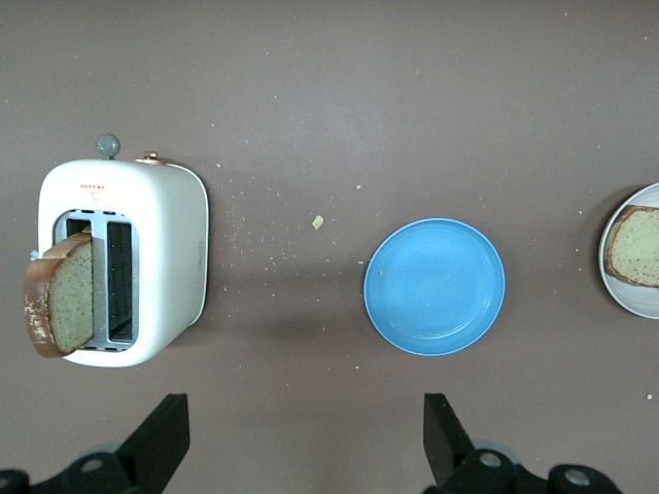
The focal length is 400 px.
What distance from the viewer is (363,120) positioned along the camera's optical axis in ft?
1.781

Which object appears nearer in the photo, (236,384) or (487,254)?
(487,254)

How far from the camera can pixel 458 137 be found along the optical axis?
54.7cm

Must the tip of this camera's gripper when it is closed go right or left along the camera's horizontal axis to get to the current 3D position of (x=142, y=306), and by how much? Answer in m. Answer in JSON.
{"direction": "left", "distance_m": 0.189}

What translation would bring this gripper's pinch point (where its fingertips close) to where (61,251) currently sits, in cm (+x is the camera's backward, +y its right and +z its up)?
(-20.3, -24.2, 6.2)

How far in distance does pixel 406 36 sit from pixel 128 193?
40.0cm

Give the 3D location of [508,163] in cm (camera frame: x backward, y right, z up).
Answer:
(-55.3, 24.4, 12.3)

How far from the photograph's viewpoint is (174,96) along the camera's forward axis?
1.757ft

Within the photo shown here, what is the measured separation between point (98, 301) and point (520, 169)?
554 millimetres

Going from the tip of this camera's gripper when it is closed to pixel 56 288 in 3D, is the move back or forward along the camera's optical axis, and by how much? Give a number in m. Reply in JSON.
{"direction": "forward", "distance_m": 0.188}

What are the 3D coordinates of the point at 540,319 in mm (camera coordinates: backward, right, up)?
(-589, 308, -101)

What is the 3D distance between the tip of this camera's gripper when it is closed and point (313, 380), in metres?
0.458

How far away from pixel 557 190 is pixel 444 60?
0.241m

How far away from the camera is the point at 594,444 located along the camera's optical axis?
2.038 ft

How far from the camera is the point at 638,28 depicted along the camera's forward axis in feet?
1.725

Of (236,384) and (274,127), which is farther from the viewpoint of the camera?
(236,384)

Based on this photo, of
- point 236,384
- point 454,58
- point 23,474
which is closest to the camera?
point 23,474

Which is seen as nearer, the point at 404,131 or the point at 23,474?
the point at 23,474

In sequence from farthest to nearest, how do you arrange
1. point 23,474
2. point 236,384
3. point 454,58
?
1. point 236,384
2. point 454,58
3. point 23,474

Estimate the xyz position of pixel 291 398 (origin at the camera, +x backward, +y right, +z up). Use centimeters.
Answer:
(-60.7, -6.2, -22.5)

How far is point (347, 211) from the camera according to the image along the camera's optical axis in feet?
1.844

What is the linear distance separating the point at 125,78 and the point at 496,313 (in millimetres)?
602

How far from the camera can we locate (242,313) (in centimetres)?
58.5

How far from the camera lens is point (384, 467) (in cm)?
62.6

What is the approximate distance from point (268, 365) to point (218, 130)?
34.7 centimetres

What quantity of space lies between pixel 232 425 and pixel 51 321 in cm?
34.8

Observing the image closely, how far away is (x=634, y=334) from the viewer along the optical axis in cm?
59.4
